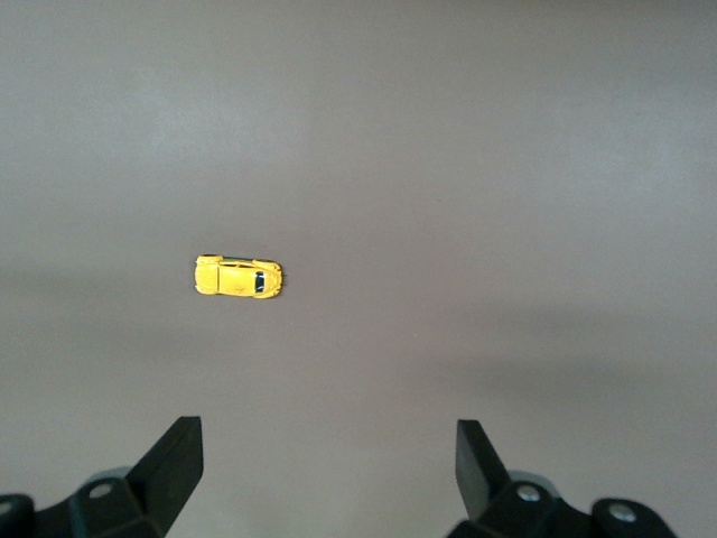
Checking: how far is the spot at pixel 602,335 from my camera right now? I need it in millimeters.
534 mm.

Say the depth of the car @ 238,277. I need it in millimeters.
512 mm.

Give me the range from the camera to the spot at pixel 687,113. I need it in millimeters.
493 mm.

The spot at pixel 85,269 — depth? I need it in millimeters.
550 mm.

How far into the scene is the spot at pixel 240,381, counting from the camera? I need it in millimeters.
563 mm.

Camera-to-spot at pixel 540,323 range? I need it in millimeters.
535 mm.

